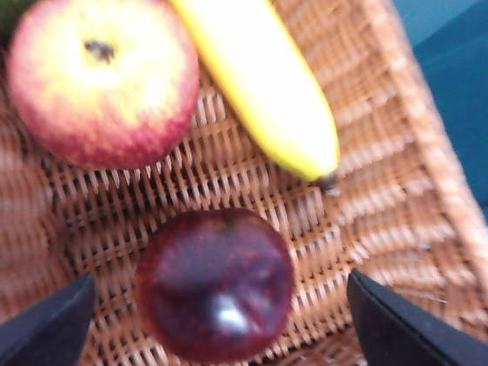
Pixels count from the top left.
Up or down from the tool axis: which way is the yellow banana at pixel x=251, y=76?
Up.
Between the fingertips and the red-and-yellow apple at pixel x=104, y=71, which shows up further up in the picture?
The red-and-yellow apple at pixel x=104, y=71.
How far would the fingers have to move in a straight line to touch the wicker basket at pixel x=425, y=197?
9.4 centimeters.
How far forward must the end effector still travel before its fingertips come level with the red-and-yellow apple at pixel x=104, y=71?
3.1 centimeters.
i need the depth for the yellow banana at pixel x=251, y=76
16.9 centimeters.
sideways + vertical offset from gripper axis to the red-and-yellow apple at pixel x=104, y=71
Left: 4.0 centimeters / up: 6.1 centimeters.
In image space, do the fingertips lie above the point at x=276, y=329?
Yes.
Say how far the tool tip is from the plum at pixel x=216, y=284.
0.8 centimeters.
